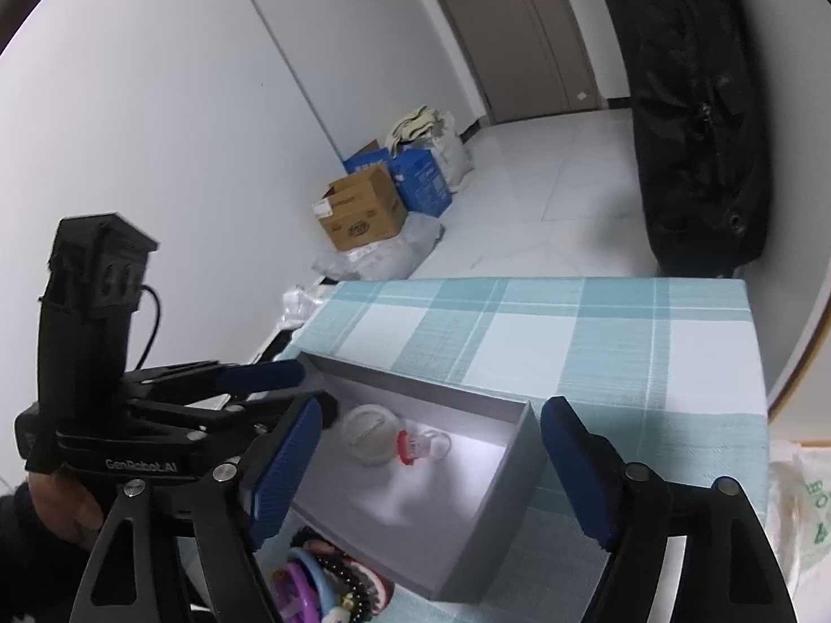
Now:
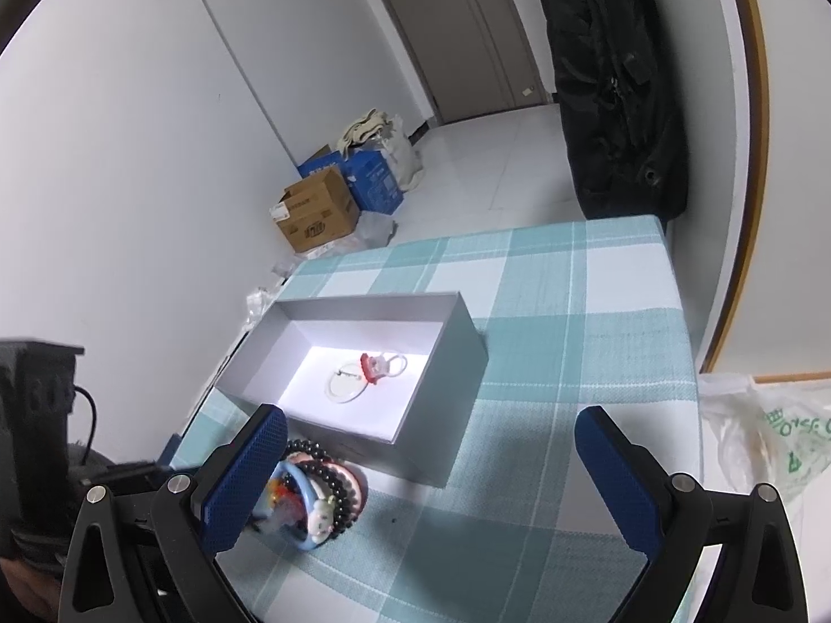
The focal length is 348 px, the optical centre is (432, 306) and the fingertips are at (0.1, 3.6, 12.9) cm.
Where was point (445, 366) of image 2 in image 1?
[505, 491]
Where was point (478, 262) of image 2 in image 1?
[543, 318]
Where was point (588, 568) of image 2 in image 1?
out of view
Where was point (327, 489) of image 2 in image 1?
[346, 588]
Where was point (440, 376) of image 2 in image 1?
[498, 506]
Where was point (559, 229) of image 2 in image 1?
[639, 287]
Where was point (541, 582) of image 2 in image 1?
out of view
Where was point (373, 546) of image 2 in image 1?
out of view
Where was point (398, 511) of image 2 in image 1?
[425, 618]
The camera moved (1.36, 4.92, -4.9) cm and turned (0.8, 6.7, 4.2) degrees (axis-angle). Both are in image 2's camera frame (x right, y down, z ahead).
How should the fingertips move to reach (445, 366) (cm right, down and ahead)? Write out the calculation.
Match in image 1: (505, 491)
Lens distortion: too large to triangulate
Estimated depth ≈ 17.9 cm
Right of the camera = (x − centre x) × depth ÷ focal length = (445 − 432) × 17.9 ÷ 348 = 0.7 cm
Down from the camera = (y − centre y) × depth ÷ focal length = (366 − 306) × 17.9 ÷ 348 = 3.1 cm
Offset = (right, down, depth) − fingertips = (0.7, 3.1, 17.9) − (0.1, 3.6, 12.9) = (0.6, -0.5, 5.0) cm
If I closed now, would that point be between the fingertips? no
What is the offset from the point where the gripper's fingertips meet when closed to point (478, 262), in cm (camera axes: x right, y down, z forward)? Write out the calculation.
Match in image 1: (543, 318)
Lens distortion: small
Corrected for the turn = (543, 318) rotated by (-0.8, -6.7, -4.2) degrees = (500, 316)
Shift in y = 316 − 262 = 54 px
Pixels from centre = 316 − 306 = 10 px
Depth = (focal length × move down − pixels from centre × move ahead) ÷ shift = (348 × 4.92 − 10 × (-4.9)) ÷ 54 = (1712.16 − (-49)) ÷ 54 = 1761.16 ÷ 54 = 32.6 cm
Right of the camera = (x − centre x) × depth ÷ focal length = (478 − 432) × 32.6 ÷ 348 = 4.3 cm
Down from the camera = (y − centre y) × depth ÷ focal length = (262 − 306) × 32.6 ÷ 348 = -4.1 cm
Offset = (right, down, depth) − fingertips = (4.3, -4.1, 32.6) − (0.1, 3.6, 12.9) = (4.2, -7.7, 19.7) cm
If I closed now, would that point be between the fingertips? no
